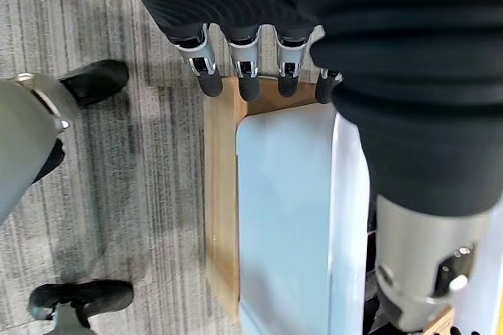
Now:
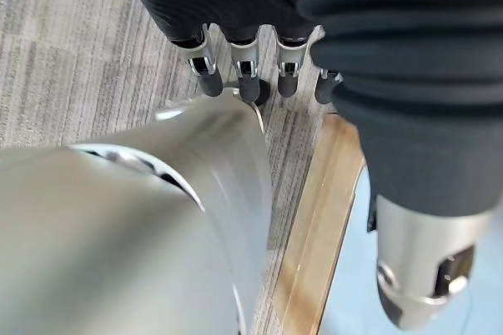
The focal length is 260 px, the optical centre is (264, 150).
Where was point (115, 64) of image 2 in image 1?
out of view
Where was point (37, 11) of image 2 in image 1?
out of view
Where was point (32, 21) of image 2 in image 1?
out of view
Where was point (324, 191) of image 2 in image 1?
[216, 159]
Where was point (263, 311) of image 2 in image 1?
[200, 288]
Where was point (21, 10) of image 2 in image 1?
out of view
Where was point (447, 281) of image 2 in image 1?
on the gripper
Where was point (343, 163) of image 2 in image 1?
[223, 128]
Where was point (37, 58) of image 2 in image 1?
out of view
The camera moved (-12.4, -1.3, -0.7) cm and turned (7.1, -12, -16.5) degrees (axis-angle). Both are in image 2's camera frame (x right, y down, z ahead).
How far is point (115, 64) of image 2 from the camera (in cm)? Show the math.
Match in image 1: out of view, so can't triangulate
Depth ≈ 51.5 cm
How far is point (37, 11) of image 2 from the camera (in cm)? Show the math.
Match in image 1: out of view, so can't triangulate
Depth ≈ 47.6 cm
